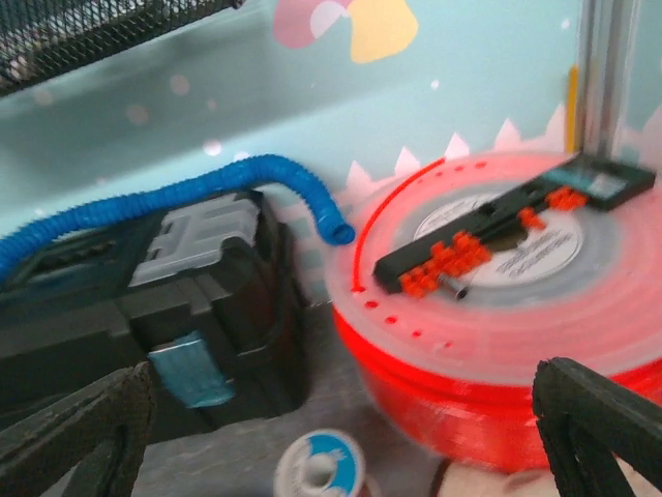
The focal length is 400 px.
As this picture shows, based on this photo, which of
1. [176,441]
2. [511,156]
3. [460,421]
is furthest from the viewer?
[511,156]

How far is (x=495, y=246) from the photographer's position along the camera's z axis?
0.33m

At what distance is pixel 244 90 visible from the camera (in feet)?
1.31

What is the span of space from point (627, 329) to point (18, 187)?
1.898 feet

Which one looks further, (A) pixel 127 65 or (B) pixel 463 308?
(A) pixel 127 65

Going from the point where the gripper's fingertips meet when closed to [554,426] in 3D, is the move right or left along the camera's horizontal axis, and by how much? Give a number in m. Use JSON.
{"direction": "right", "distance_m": 0.047}

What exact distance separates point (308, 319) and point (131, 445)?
423 mm

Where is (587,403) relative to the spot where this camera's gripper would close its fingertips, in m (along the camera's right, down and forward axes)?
(0.046, -0.004, -0.023)

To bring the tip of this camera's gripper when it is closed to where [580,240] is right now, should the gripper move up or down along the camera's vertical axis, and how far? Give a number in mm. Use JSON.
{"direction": "up", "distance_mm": 38}

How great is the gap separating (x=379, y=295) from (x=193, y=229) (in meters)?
0.18

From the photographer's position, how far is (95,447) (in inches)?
3.04

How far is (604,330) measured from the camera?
24.9 cm

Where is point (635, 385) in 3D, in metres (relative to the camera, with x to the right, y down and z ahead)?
(0.180, 0.081, 0.233)

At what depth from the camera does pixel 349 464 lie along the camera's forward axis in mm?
284

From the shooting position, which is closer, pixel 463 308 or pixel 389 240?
pixel 463 308

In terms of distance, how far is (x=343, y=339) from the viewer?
0.33 metres

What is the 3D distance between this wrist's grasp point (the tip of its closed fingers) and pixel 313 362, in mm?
365

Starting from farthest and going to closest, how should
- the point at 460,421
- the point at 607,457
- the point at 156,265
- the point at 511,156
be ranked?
1. the point at 511,156
2. the point at 156,265
3. the point at 460,421
4. the point at 607,457

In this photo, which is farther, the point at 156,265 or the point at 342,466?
the point at 156,265

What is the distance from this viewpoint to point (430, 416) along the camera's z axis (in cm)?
29.1

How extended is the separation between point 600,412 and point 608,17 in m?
0.44

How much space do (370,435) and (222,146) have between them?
1.068ft

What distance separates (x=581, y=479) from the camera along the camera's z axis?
0.253ft

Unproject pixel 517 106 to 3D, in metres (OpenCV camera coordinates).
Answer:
(0.206, -0.153, 0.434)

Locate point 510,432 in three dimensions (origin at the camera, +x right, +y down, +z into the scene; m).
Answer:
(0.122, 0.124, 0.266)

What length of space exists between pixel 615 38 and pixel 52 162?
58.4 cm

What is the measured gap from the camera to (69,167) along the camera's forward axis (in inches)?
17.07
